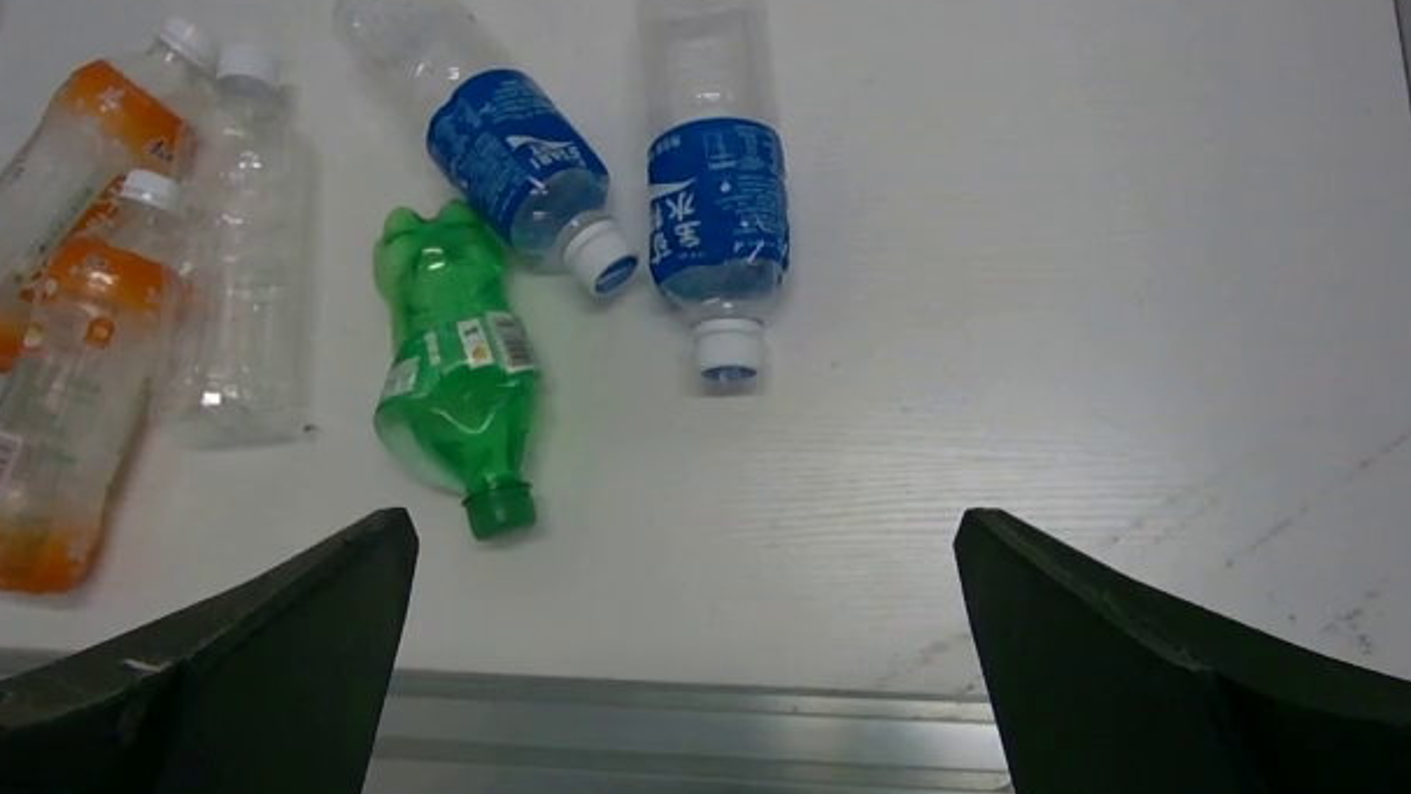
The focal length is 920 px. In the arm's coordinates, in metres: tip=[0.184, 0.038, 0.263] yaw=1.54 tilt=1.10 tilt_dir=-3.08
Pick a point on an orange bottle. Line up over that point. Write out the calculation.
Orange bottle: at (22, 527)
Spot straight below the gripper: (798, 582)
Error right in the image ≈ -0.355 m
Error up in the image ≈ 0.028 m
Image right, in the arm's axes = (cos(yaw), sin(yaw)) = (cos(1.54), sin(1.54)) = (0.031, 1.000)
Image up, in the arm's axes = (-sin(yaw), cos(yaw)) = (-1.000, 0.031)
Move = error right × image right + error up × image up = -0.355 × (0.031, 1.000) + 0.028 × (-1.000, 0.031) = (-0.039, -0.354) m
New position = tip + move = (0.184, 0.038) + (-0.039, -0.354) = (0.145, -0.316) m
Distance to move = √((-0.039)² + (-0.354)²) = 0.356 m
Lined up already (within 0.02 m)? 0.356 ≥ 0.02, so no
